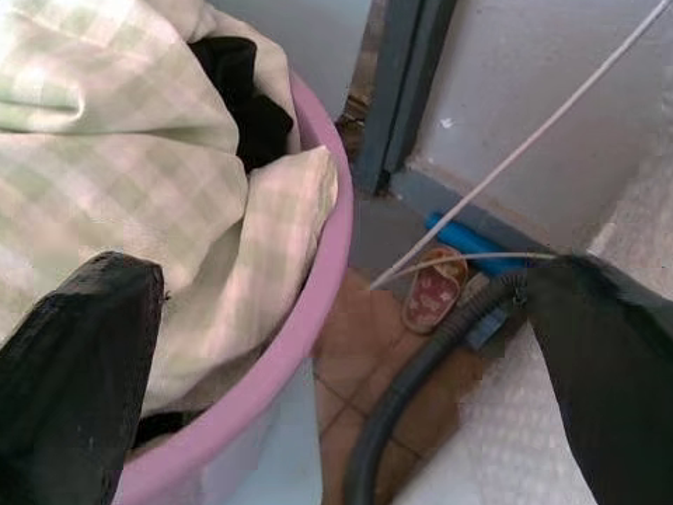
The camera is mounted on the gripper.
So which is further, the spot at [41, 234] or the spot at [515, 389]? The farther one is the spot at [515, 389].
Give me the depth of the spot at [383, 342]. The camera is 908 mm from the spot at [383, 342].
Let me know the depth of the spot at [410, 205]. Its depth is about 1046 mm.
